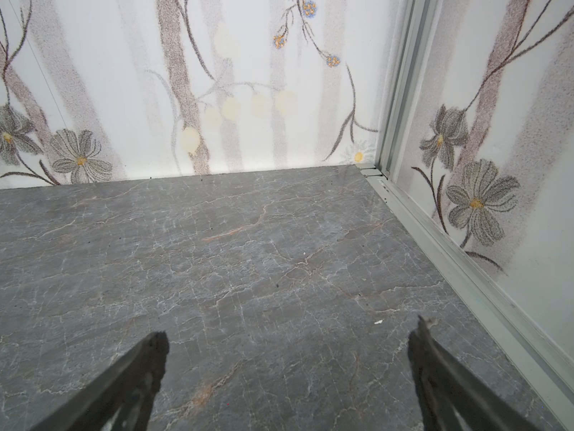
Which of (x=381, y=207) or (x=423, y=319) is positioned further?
(x=381, y=207)

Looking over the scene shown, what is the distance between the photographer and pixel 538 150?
0.829ft

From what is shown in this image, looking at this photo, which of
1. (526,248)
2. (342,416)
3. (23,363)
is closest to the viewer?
(342,416)

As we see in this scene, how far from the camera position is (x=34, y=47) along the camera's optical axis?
359 mm

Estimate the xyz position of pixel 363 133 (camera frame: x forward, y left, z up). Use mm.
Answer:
(502, -159, 159)

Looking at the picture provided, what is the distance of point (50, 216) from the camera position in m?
0.354

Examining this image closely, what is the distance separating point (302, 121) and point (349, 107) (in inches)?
3.76

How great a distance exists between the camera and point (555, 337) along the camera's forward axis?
0.250 m

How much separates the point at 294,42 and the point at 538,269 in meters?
0.440

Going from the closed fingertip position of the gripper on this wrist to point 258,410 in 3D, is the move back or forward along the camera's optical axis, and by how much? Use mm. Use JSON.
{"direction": "forward", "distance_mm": 82}

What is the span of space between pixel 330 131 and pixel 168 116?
308mm

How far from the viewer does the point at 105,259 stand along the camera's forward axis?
28.9 cm

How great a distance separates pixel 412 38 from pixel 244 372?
494 millimetres

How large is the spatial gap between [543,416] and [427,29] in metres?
0.453

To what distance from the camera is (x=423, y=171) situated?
427 millimetres

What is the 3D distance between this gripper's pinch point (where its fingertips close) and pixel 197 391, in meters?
0.135

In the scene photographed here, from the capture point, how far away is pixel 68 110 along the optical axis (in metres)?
0.407

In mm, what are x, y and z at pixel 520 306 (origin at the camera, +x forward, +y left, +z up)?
(285, -266, -98)

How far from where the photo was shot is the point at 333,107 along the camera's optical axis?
1.538ft

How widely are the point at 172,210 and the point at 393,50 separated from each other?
1.502 feet

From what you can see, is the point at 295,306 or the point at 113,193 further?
the point at 113,193

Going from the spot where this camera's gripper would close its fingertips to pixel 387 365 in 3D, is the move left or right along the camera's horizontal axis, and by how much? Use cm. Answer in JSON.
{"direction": "right", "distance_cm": 8.3}

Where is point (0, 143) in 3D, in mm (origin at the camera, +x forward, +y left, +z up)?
(417, 502, 117)

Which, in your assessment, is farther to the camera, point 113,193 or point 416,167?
point 416,167

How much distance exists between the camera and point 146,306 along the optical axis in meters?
0.241

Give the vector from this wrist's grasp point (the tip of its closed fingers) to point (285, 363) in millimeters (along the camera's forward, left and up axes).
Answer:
(106, -1, -65)

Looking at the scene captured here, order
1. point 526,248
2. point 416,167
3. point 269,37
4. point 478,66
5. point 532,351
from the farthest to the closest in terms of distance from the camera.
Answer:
point 416,167 > point 269,37 > point 478,66 > point 526,248 > point 532,351
